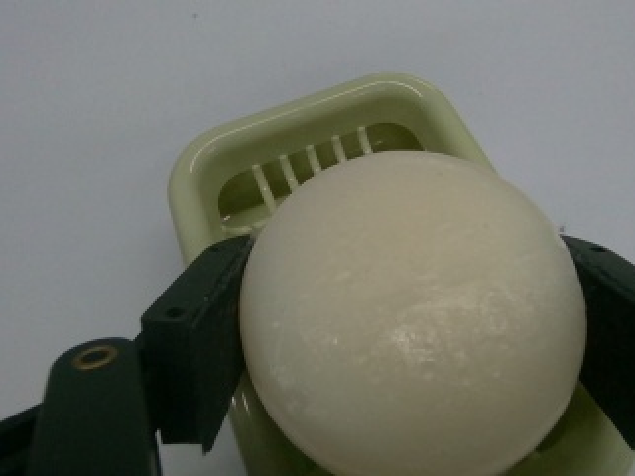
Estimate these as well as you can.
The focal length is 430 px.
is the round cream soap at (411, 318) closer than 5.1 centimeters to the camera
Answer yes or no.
no
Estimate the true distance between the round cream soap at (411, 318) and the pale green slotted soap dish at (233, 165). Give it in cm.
approximately 8.1 centimeters
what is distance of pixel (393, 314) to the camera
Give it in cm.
approximately 6.8 centimeters
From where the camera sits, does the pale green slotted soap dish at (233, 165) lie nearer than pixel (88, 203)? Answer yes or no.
yes
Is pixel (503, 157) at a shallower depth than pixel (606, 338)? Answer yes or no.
no
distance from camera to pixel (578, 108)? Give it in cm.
approximately 15.5 centimeters
